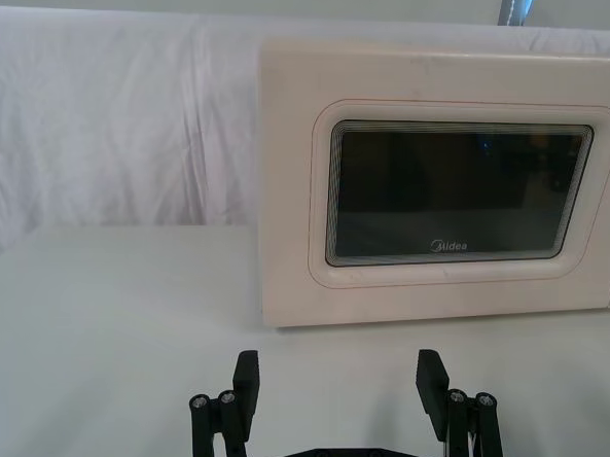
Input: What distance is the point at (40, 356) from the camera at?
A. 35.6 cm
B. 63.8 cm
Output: A
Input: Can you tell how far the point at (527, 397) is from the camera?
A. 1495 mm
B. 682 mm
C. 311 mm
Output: C
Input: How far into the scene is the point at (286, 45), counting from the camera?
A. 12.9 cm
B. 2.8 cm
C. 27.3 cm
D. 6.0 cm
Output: C
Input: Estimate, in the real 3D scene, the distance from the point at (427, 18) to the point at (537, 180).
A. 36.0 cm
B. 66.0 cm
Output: B
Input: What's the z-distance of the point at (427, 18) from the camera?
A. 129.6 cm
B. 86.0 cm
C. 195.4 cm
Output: B
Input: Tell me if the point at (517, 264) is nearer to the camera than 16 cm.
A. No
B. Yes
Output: A
